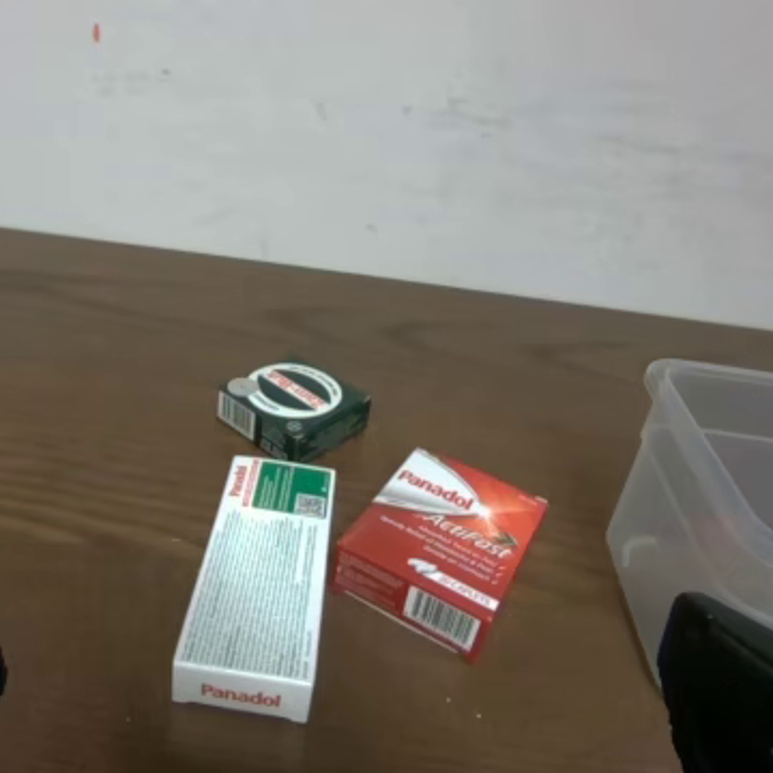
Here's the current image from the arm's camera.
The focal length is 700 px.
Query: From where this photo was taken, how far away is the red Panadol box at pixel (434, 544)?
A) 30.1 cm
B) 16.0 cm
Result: A
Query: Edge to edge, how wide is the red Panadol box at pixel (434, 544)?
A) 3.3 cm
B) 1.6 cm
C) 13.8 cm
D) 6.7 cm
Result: D
